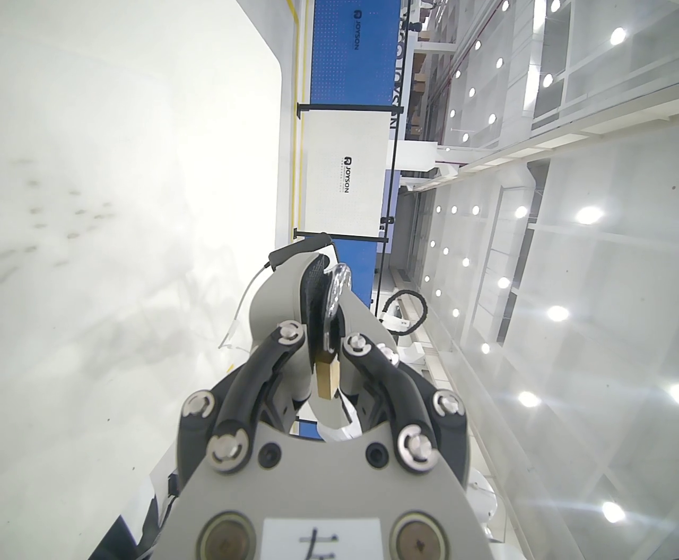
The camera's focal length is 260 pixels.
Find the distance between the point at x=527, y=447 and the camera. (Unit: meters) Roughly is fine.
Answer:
4.1 m.
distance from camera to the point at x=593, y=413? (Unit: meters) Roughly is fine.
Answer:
3.2 m.
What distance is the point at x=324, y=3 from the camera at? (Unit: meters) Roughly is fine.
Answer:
2.2 m.
